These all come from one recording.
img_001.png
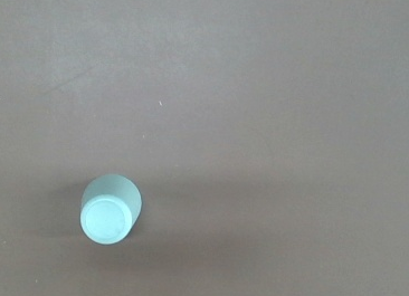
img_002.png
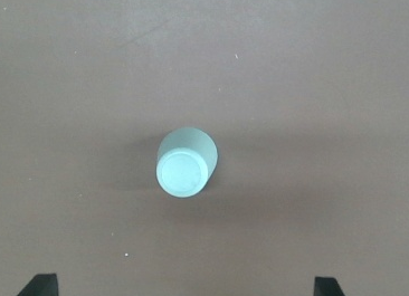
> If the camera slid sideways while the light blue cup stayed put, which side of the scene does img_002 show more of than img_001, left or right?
Left
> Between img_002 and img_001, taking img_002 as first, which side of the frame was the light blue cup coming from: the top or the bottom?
The top
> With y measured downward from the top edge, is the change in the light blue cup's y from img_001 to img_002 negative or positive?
Negative
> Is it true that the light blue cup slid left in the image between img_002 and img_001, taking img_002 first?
Yes
